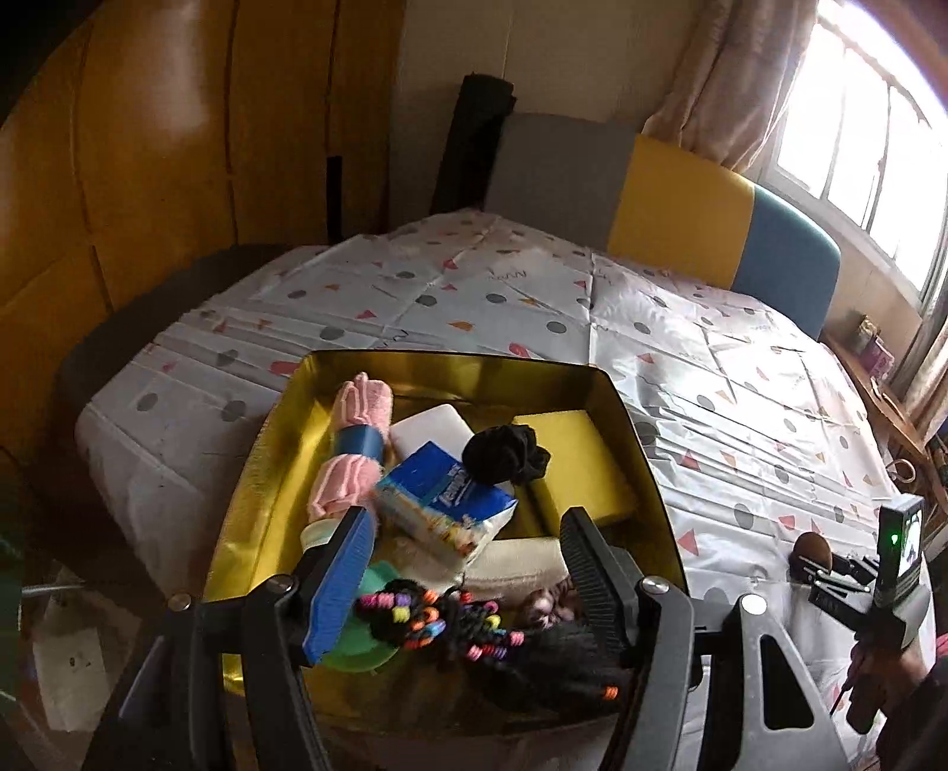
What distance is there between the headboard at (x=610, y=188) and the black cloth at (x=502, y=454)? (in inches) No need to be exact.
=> approximately 37 inches
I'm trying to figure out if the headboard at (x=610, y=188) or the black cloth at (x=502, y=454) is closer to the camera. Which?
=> the black cloth
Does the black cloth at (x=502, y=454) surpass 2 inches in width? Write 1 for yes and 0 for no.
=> 0
